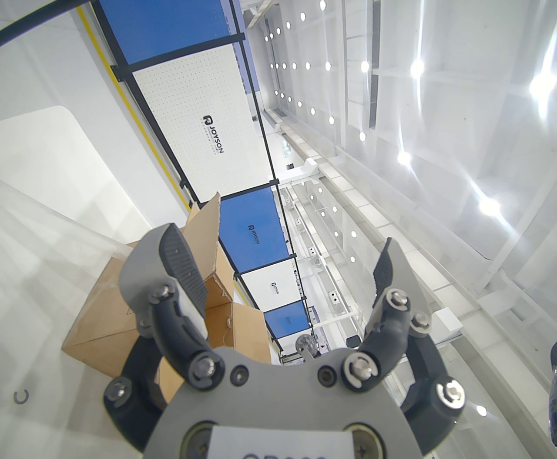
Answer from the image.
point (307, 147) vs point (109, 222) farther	Point (307, 147)
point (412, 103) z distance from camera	431 cm
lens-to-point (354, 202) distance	655 cm
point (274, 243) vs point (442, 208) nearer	Point (274, 243)
